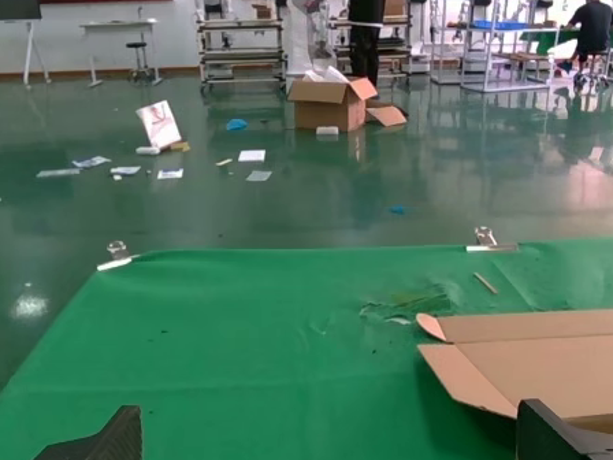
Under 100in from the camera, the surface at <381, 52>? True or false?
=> False.
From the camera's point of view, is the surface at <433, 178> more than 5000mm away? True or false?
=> False.
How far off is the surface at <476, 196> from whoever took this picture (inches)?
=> ~116in.
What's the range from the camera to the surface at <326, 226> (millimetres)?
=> ~2655mm.
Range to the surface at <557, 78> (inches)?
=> ~211in.
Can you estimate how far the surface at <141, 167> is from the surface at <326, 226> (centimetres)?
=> ~149cm.
